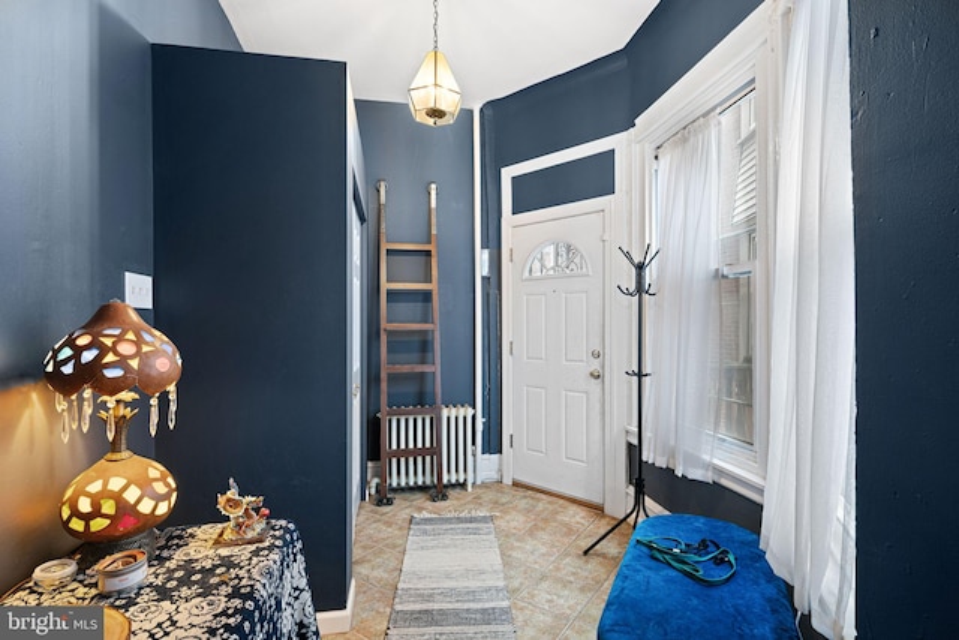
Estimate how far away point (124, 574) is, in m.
0.95
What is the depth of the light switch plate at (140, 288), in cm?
159.5
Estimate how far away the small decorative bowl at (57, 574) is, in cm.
97.1
